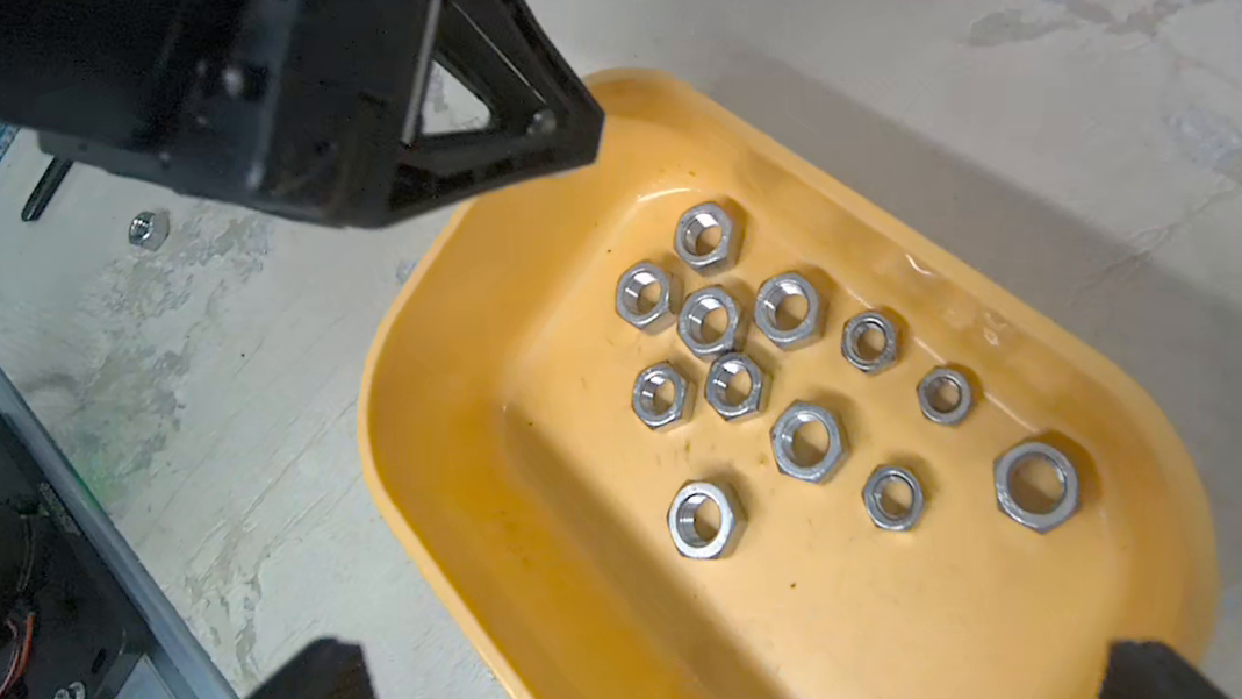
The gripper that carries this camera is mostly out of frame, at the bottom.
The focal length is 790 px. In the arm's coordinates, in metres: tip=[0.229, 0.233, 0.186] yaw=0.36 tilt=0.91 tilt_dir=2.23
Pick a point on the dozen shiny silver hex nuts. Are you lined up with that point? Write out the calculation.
Dozen shiny silver hex nuts: pixel (736, 384)
Where the gripper would land if lowered straight down: (929, 639)
Error right in the picture ≈ -0.063 m
Error up in the picture ≈ 0.078 m
Picture right, in the arm's axes = (cos(yaw), sin(yaw)) = (cos(0.36), sin(0.36)) = (0.936, 0.352)
Picture up, in the arm's axes = (-sin(yaw), cos(yaw)) = (-0.352, 0.936)
Move = error right × picture right + error up × picture up = -0.063 × (0.936, 0.352) + 0.078 × (-0.352, 0.936) = (-0.086, 0.051) m
Goal = tip + move = (0.229, 0.233) + (-0.086, 0.051) = (0.143, 0.284) m
Length of the move = √((-0.086)² + 0.051²) = 0.100 m
Lined up (within 0.02 m)? 0.100 ≥ 0.02, so no
